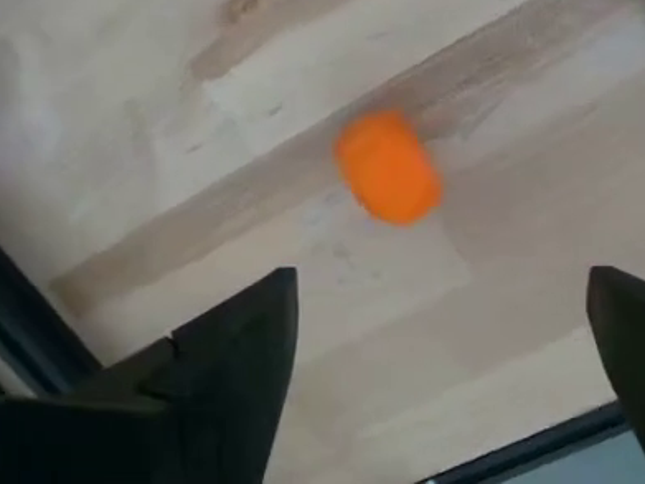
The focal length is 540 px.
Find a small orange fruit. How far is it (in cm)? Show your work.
Pixel: (390, 172)
Edge pixels: (357, 121), (420, 219)
Size in the image = sqrt((420 - 357)**2 + (219 - 121)**2) = 117 px
Real size ~ 4.5 cm
Depth = focal length * real size / size in the image = 540 * 4.5 / 117 = 20.8 cm
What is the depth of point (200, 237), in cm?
24.1
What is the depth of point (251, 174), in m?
0.229
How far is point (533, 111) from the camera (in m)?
0.211
